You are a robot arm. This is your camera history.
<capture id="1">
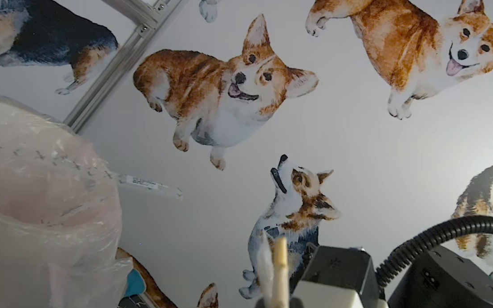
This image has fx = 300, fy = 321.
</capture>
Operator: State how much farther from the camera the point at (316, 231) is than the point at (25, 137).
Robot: The point at (316, 231) sits deeper in the scene than the point at (25, 137), by 24.5 centimeters.
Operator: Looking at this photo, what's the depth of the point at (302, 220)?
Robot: The z-distance from the camera to the point at (302, 220) is 64.3 centimeters.
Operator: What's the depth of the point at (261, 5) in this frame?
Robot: The z-distance from the camera to the point at (261, 5) is 67.4 centimeters.
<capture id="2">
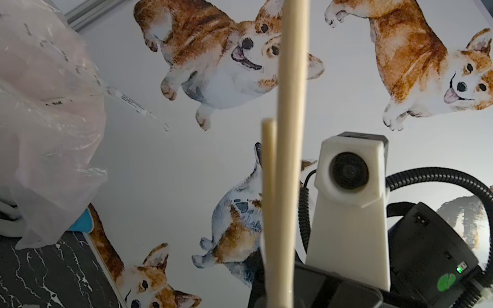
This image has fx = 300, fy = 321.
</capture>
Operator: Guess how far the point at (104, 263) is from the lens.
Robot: In camera coordinates, the point at (104, 263) has a depth of 67.7 centimeters.
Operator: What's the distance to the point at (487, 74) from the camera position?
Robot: Seen from the camera, the point at (487, 74) lies at a depth of 58.4 centimeters.
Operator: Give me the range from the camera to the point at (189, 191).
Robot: The camera sees the point at (189, 191) at a depth of 66.2 centimeters.
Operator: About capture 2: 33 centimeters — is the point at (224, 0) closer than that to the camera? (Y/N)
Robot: N.
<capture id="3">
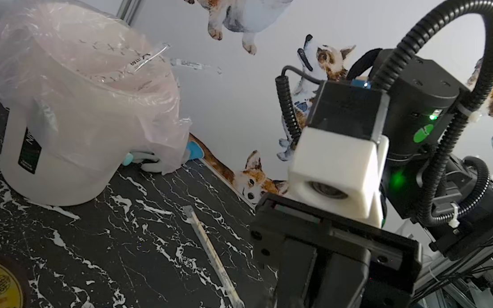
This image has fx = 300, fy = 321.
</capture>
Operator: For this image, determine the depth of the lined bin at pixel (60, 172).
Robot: Measured from the camera, the lined bin at pixel (60, 172) is 46.2 centimeters away.
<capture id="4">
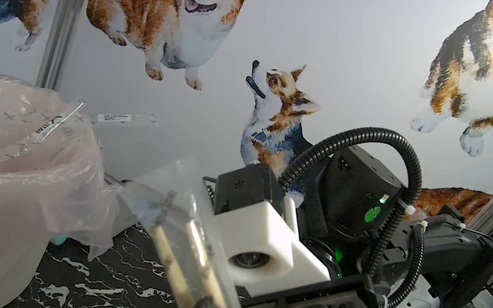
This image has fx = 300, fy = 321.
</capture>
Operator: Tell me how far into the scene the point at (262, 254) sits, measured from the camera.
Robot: The estimated depth of the point at (262, 254) from the camera is 13.0 centimeters.
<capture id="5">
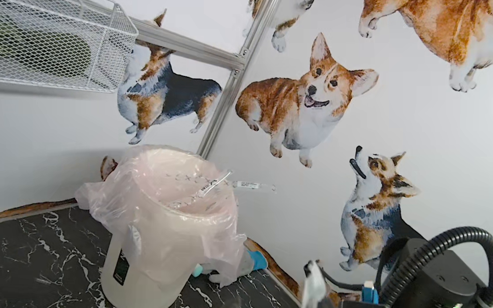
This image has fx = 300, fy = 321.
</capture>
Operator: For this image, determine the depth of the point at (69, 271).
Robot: The range from the camera to the point at (69, 271) is 60.3 centimeters.
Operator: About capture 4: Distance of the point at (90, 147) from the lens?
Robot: The camera sees the point at (90, 147) at a depth of 40.8 centimeters.
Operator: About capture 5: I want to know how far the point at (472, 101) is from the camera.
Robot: Along the camera's viewing axis, the point at (472, 101) is 58.6 centimeters out.
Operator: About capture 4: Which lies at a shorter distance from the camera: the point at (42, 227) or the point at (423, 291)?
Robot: Comparing the point at (42, 227) and the point at (423, 291), the smaller distance from the camera belongs to the point at (42, 227).
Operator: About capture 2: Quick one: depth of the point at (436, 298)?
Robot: In camera coordinates, the point at (436, 298) has a depth of 19.6 centimeters.
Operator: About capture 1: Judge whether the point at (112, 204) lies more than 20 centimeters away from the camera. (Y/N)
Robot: Y.
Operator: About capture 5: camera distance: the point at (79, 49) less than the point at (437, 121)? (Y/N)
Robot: Y.
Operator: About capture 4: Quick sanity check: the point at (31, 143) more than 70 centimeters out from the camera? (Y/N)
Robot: N.
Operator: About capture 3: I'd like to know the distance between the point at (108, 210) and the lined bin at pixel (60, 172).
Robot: In the real scene, the point at (108, 210) and the lined bin at pixel (60, 172) are separated by 12.3 centimeters, point to point.
